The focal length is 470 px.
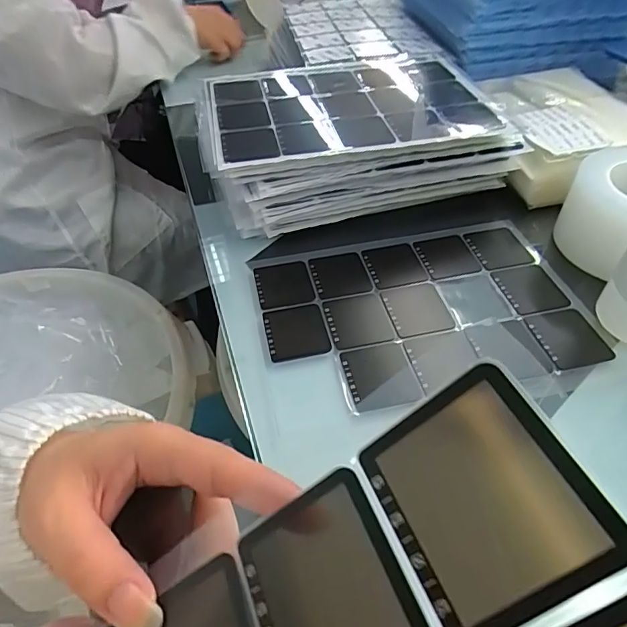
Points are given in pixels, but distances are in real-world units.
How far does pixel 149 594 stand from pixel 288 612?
0.051 metres

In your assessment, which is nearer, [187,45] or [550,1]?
[550,1]

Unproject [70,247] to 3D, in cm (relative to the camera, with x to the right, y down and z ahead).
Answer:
(-43.4, -11.8, 84.3)

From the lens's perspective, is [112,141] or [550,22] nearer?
[550,22]

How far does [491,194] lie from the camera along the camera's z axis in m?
0.501

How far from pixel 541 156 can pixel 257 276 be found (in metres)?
0.305

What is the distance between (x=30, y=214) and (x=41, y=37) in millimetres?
287

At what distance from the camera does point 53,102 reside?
690 millimetres

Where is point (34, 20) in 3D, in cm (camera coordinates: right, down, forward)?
(-37.3, -39.2, 63.2)

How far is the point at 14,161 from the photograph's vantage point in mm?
757

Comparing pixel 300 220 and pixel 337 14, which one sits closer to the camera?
pixel 300 220

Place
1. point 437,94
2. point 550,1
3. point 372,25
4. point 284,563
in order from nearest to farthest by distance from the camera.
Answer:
point 284,563 → point 437,94 → point 550,1 → point 372,25

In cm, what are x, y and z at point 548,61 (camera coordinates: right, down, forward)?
(30.6, -32.7, 61.4)

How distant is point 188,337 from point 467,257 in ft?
1.372

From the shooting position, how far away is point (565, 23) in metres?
0.572

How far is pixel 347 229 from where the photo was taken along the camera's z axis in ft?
1.578

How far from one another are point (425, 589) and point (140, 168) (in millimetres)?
985

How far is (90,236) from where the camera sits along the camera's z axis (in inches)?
33.36

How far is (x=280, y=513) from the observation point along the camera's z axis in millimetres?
153

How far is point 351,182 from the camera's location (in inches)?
17.70

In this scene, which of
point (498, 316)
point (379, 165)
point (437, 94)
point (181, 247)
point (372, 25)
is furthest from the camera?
point (181, 247)

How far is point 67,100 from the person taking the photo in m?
0.679

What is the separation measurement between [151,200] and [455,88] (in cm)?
60.7
